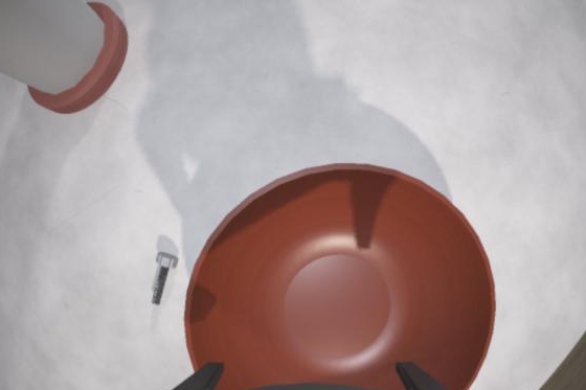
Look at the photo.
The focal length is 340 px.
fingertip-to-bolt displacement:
Left 0.088 m, up 0.042 m, forward 0.045 m.
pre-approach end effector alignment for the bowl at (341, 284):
Right 0.020 m, up 0.028 m.
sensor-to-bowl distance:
0.208 m.
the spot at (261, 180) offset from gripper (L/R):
Left 0.030 m.
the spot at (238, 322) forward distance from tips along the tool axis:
0.042 m.
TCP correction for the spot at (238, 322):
Left 0.043 m, up 0.008 m.
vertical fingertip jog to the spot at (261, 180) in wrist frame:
Up 0.093 m.
